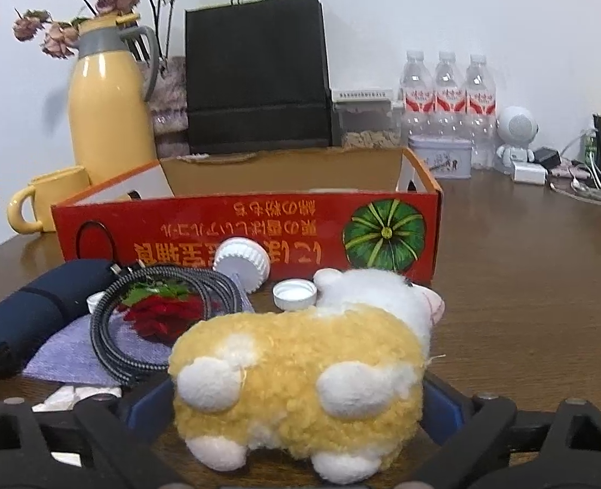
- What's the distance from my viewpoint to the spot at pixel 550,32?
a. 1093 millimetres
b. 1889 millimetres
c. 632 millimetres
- c
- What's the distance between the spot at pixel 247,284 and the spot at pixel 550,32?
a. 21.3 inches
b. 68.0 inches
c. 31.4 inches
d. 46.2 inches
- c
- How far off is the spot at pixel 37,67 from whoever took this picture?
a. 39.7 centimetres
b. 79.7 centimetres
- b
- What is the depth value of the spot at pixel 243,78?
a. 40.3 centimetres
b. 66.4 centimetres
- b
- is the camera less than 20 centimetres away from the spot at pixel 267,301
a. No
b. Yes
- a
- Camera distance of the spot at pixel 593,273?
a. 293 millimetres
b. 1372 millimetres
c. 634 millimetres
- a
